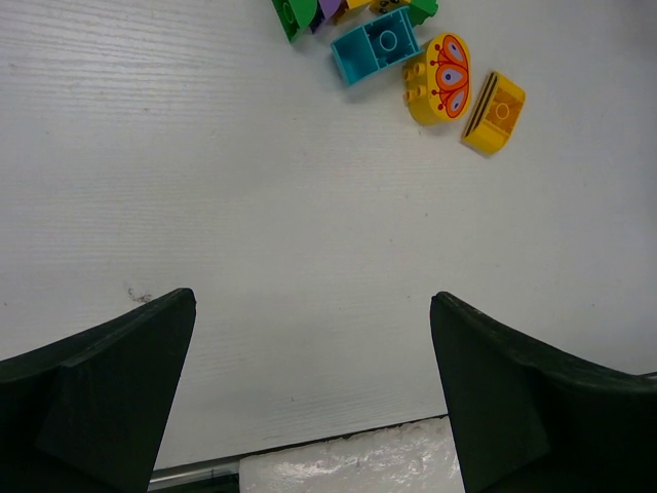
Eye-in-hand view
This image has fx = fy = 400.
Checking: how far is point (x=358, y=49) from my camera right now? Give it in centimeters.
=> Point (x=358, y=49) sits about 27.4 centimeters away.
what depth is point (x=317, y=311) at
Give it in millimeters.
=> I'd say 326 millimeters.
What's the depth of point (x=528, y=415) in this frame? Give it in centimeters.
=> I'd say 7.7 centimeters.
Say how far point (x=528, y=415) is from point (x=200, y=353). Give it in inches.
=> About 10.4 inches, straight-line.
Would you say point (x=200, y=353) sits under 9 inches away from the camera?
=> no
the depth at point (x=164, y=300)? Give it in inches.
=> I'd estimate 5.1 inches.
